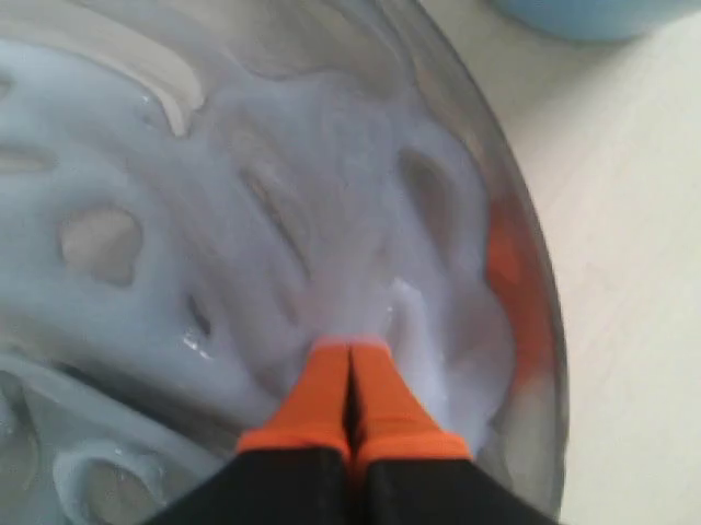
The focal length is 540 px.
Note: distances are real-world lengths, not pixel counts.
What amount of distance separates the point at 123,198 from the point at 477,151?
79 mm

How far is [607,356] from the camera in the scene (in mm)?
143

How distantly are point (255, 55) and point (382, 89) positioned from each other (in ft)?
0.093

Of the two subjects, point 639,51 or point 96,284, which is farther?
point 639,51

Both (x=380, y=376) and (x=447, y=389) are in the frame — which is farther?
(x=447, y=389)

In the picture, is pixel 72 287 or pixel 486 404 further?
pixel 486 404

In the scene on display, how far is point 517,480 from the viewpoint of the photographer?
0.446 ft

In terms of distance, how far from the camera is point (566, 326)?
14.0 centimetres

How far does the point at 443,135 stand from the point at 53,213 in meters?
0.085

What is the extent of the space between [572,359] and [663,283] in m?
0.033

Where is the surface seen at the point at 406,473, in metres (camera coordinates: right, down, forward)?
(0.008, 0.031, 0.071)

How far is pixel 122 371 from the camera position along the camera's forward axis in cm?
11.5

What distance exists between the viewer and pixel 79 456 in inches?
4.53

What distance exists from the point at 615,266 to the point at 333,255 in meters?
0.075

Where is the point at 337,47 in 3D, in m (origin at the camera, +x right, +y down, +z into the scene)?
(-0.002, -0.042, 0.118)

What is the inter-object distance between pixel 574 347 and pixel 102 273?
0.378 feet

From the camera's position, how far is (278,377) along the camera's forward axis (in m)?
0.122

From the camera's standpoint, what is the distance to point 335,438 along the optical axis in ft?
0.259

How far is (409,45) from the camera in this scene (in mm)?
120

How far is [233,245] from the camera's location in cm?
11.8

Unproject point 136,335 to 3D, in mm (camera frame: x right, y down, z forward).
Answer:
(-45, 21, 115)
